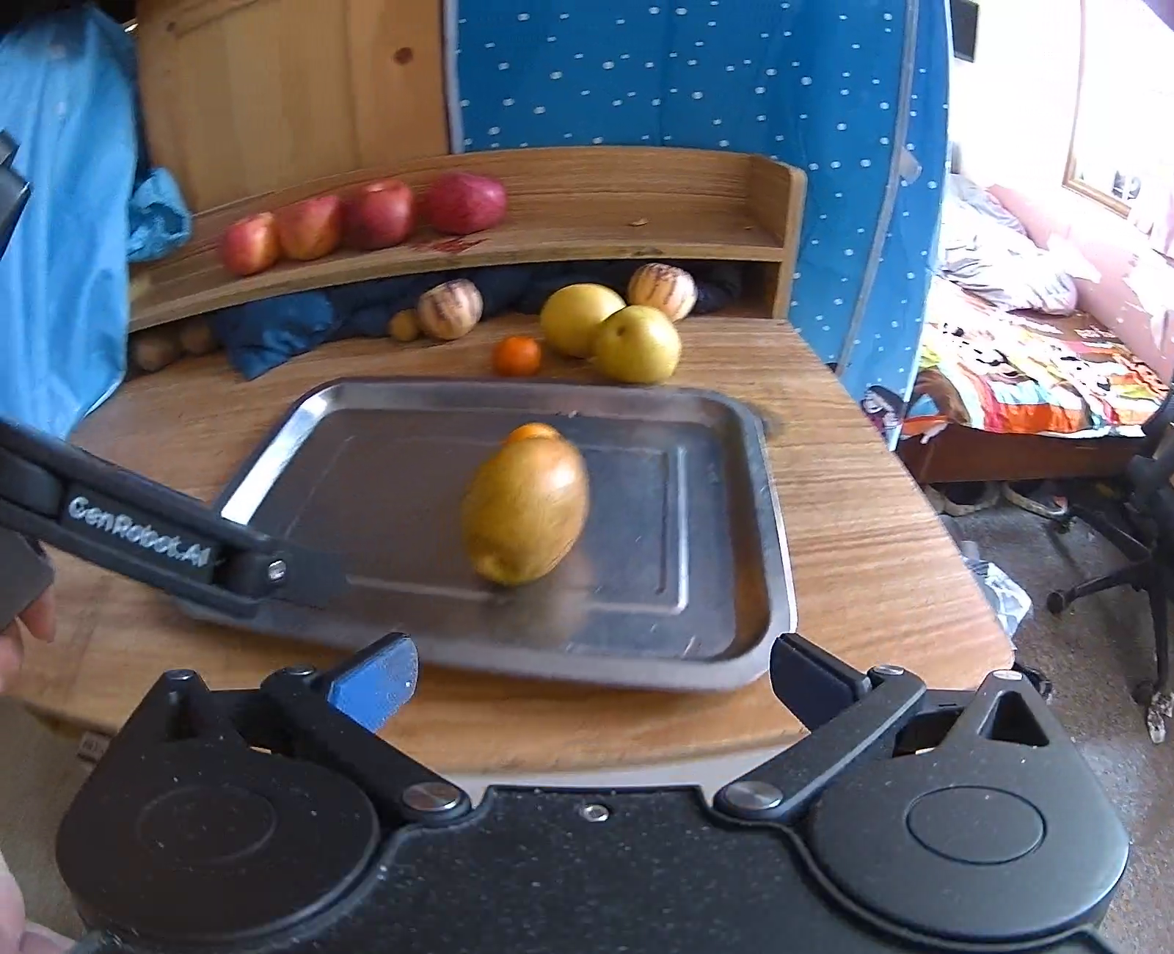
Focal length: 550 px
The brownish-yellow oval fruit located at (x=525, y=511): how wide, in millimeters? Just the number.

66

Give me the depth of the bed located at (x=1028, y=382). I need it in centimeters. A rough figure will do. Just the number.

100

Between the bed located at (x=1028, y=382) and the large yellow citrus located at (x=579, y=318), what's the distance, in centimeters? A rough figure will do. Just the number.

125

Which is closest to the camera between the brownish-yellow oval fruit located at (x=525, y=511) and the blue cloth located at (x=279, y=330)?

brownish-yellow oval fruit

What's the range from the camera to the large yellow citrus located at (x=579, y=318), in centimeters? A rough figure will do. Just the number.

36

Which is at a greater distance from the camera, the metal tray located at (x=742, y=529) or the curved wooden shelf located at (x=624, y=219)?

curved wooden shelf

